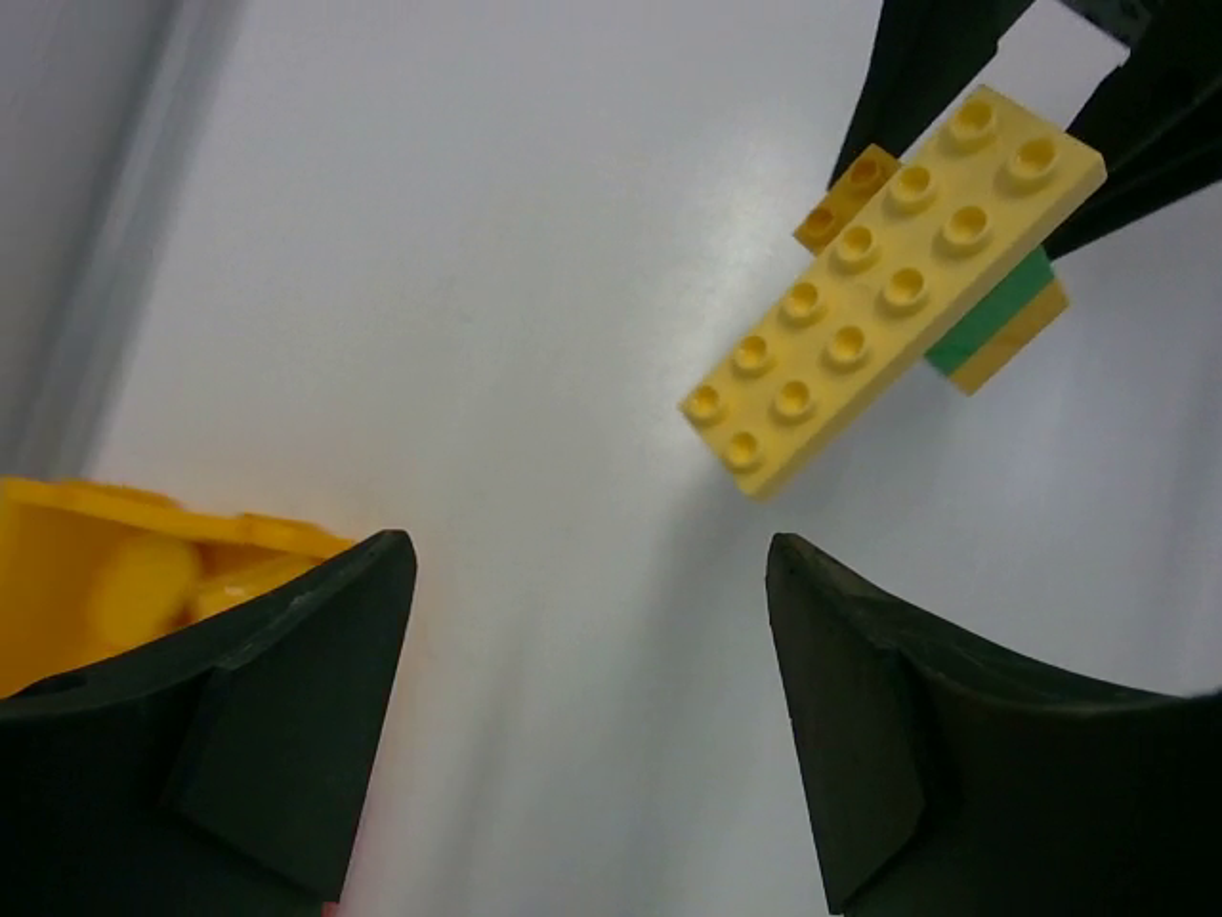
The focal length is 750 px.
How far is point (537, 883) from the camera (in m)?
0.384
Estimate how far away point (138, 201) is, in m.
0.451
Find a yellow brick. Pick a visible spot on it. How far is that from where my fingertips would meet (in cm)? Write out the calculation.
Where the fingertips would meet: pixel (586, 551), depth ≈ 14.9 cm
Yellow brick: pixel (999, 176), depth ≈ 14.7 cm
Forward = object depth − fingertip depth = 14.7 − 14.9 = -0.2 cm
Right of the fingertips ≈ 8.2 cm
Down from the fingertips ≈ -7.5 cm
Straight-line distance = √(forward² + right² + down²) = √((-0.2)² + 8.2² + (-7.5)²) = 11.1 cm
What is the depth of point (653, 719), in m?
0.386
